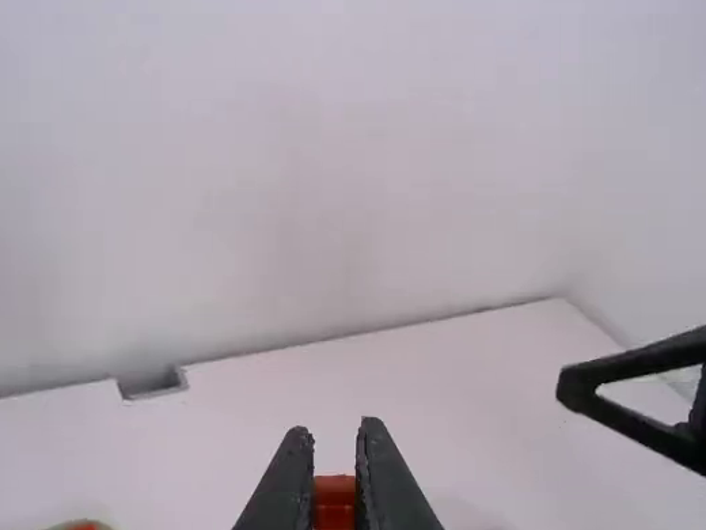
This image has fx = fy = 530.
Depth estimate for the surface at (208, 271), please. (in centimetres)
~51.7 cm
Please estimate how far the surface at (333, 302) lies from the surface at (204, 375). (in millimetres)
~183 mm
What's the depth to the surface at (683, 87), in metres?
~0.834 m
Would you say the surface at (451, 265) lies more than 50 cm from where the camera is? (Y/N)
Y
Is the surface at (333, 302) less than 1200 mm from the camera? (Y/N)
Y
